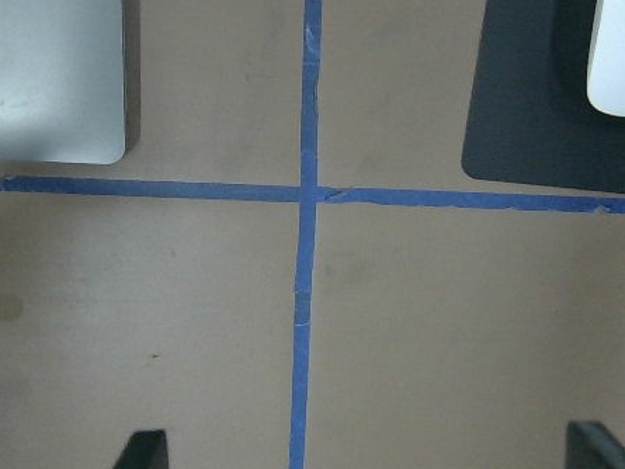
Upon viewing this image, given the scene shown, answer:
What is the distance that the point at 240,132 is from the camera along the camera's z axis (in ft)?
1.25

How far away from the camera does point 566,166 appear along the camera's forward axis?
1.269 ft

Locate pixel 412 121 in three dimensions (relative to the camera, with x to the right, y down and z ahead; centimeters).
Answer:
(5.8, -6.6, 37.9)

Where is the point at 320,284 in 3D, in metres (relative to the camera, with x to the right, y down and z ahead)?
(0.005, 0.031, 0.409)

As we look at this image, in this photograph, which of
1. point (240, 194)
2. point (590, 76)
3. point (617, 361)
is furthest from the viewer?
point (617, 361)

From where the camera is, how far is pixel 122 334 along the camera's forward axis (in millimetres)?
418

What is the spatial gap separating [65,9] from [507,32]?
0.25 m

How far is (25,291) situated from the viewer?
410mm

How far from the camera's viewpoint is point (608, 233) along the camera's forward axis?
399mm

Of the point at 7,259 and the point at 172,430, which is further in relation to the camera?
the point at 172,430

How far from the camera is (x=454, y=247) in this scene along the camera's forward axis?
0.40 m

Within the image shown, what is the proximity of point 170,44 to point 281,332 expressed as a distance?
0.615 ft

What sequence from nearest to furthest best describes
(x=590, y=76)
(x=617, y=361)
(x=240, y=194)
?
(x=590, y=76) → (x=240, y=194) → (x=617, y=361)

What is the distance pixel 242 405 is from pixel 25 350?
0.467ft

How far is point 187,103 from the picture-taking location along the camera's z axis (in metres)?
0.38

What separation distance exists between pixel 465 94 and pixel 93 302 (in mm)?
260

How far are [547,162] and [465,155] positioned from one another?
1.92 inches

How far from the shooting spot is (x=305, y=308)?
41.3 cm

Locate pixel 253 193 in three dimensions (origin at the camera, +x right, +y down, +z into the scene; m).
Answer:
(-0.035, -0.025, 0.392)

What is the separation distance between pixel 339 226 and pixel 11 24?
0.713ft

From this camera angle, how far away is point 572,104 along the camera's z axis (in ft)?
1.23

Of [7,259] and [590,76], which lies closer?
[590,76]

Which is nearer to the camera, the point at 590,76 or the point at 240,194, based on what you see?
the point at 590,76
